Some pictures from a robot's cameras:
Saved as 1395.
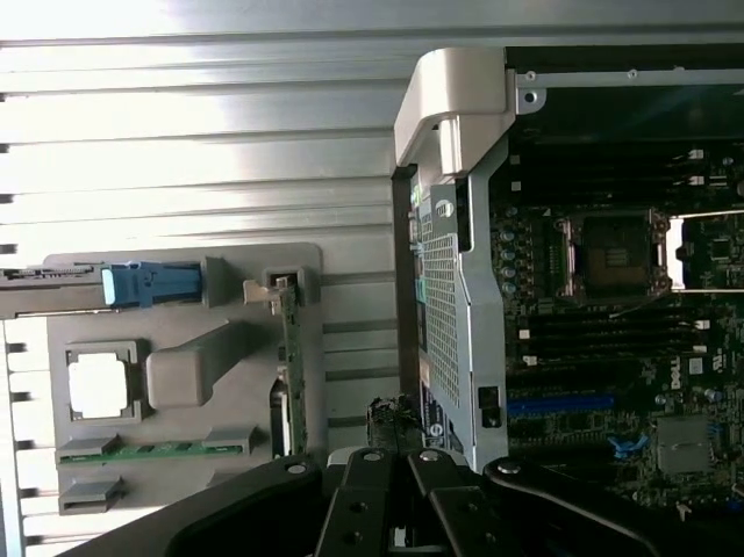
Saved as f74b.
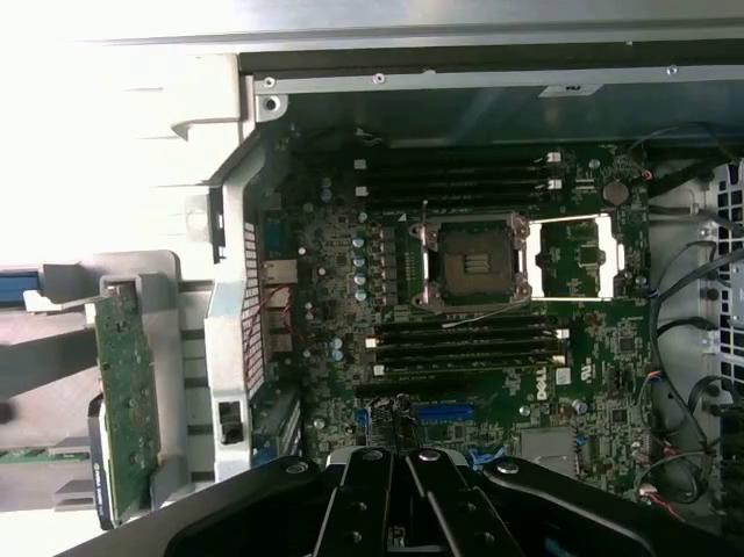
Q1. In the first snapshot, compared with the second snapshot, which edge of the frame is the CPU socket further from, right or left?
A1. Left.

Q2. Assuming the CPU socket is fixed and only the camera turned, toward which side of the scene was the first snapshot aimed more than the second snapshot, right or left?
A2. Left.

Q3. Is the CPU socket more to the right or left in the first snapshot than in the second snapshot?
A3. Right.

